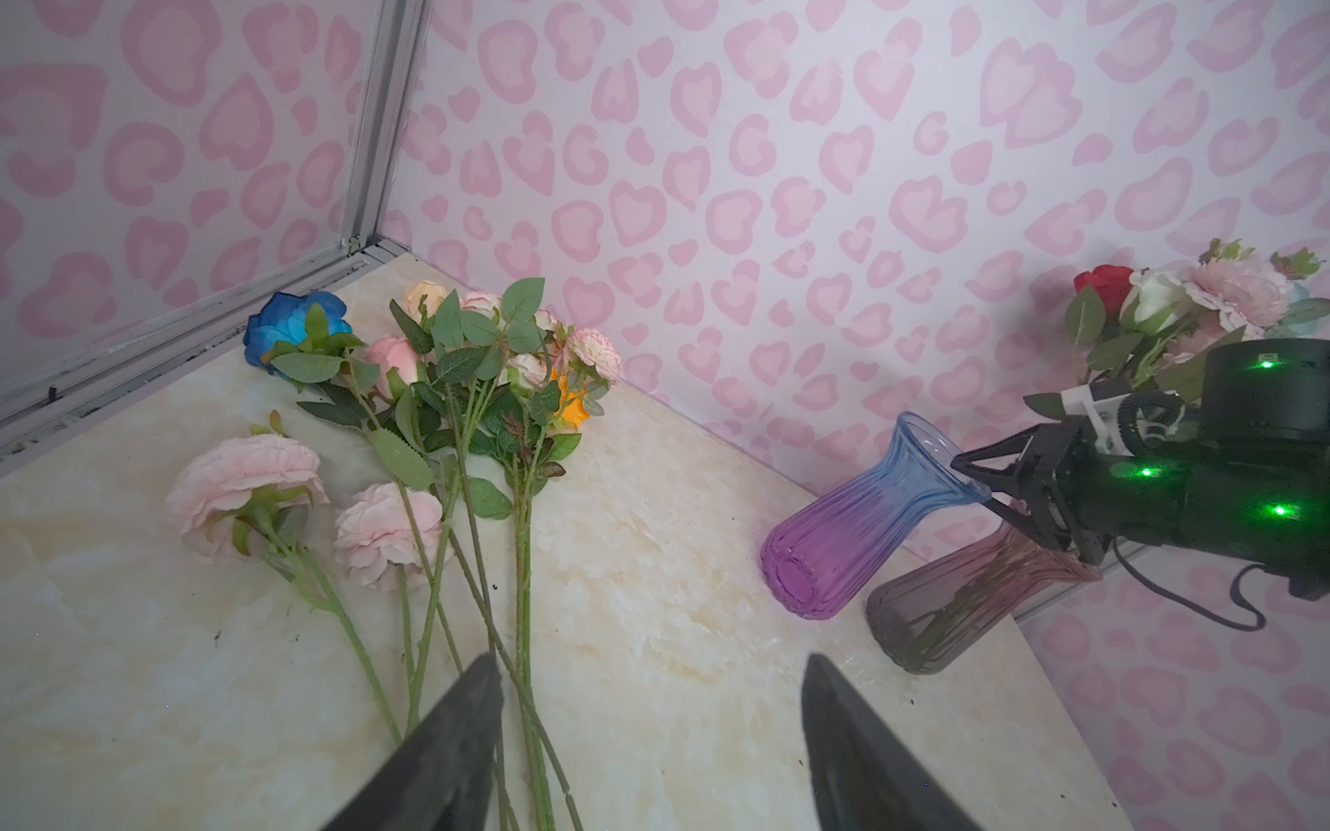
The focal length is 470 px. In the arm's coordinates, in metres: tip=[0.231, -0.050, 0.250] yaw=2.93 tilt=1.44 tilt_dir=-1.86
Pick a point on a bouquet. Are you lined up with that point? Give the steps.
Bouquet: pixel (492, 382)
Where the gripper would land, going straight down: below the image
Error right in the image ≈ -0.051 m
Error up in the image ≈ 0.336 m
Image right, in the arm's axes = (cos(yaw), sin(yaw)) = (cos(2.93), sin(2.93)) = (-0.978, 0.210)
Image up, in the arm's axes = (-sin(yaw), cos(yaw)) = (-0.210, -0.978)
Move = error right × image right + error up × image up = -0.051 × (-0.978, 0.210) + 0.336 × (-0.210, -0.978) = (-0.021, -0.339) m
Goal = tip + move = (0.231, -0.050) + (-0.021, -0.339) = (0.210, -0.389) m
Distance to move = √((-0.021)² + (-0.339)²) = 0.340 m
Lined up (within 0.02 m)? 0.340 ≥ 0.02, so no
